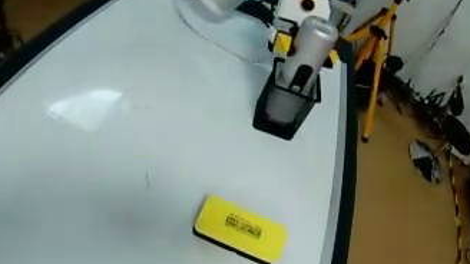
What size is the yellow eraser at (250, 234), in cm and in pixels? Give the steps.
Actual span ≈ 11.1 cm
Opposite edges: (199, 213), (283, 249)
Apparent span = √((283 − 199)² + (249 − 213)²) = 91 px
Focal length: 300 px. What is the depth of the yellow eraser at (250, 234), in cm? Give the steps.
Depth = focal length × actual span ÷ apparent span = 300 × 11.1 ÷ 91 = 36.6 cm
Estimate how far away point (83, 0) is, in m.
2.003
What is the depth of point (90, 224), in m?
0.341
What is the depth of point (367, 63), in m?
1.866
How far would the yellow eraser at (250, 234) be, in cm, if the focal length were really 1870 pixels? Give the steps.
Depth = focal length × actual span ÷ apparent span = 1870 × 11.1 ÷ 91 = 228.1 cm
